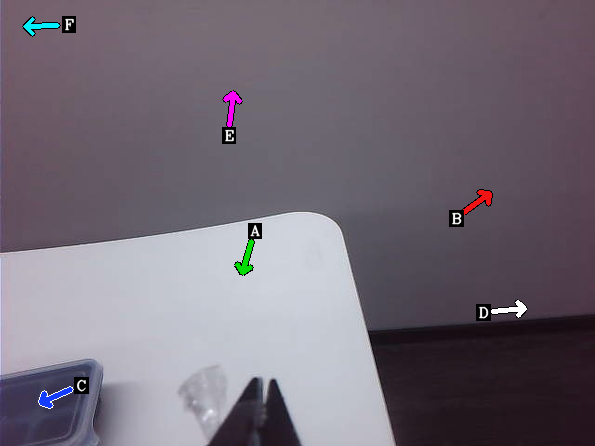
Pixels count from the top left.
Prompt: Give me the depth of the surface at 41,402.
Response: 28.9 cm.

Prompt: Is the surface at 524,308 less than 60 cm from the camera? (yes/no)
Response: No.

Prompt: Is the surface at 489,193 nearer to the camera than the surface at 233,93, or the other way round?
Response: The surface at 233,93.

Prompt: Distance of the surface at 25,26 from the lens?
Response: 61.0 cm.

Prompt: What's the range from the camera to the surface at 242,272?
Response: 42.0 cm.

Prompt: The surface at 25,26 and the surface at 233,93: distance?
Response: 30.8 cm.

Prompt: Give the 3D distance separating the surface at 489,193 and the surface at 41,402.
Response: 80.3 cm.

